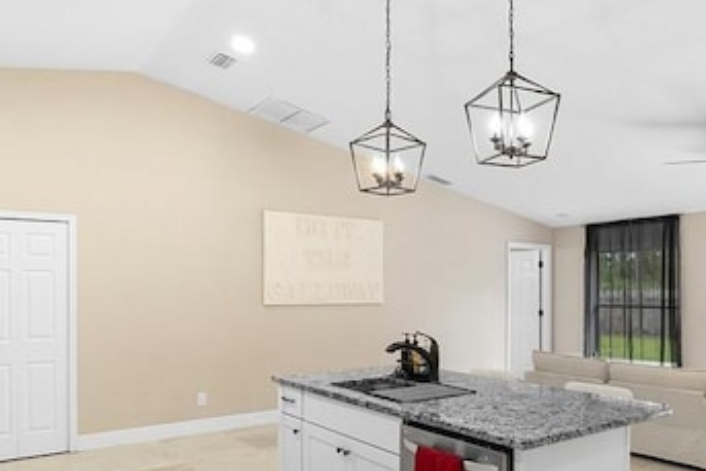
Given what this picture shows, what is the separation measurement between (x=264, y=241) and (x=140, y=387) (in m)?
1.83

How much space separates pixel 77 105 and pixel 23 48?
2.34ft

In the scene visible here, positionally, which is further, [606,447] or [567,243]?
[567,243]

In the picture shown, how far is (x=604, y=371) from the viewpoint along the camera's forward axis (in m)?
4.95

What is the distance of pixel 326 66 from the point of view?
5.19m

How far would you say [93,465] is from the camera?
5.10 metres

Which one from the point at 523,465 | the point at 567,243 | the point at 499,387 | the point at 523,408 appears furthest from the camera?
the point at 567,243

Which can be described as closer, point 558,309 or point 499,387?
point 499,387

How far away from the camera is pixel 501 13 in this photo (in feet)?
13.0

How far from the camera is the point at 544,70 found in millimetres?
4486

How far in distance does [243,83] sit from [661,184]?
4.37m

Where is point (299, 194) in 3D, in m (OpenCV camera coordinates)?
(-0.53, -0.42, 6.83)

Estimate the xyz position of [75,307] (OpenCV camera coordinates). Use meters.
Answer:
(-2.35, 0.65, 5.64)

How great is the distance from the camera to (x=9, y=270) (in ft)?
18.0

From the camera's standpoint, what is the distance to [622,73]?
429 centimetres

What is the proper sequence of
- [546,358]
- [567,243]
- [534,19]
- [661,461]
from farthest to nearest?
[567,243]
[546,358]
[661,461]
[534,19]

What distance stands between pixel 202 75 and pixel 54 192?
1606 mm

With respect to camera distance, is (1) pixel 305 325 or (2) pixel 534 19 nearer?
(2) pixel 534 19

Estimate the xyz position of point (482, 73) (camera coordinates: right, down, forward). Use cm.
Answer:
(101, -122, 476)

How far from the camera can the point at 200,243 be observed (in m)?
6.24

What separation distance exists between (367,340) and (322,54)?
339 cm

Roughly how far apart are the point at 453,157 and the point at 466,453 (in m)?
4.92

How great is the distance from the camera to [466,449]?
2.15m
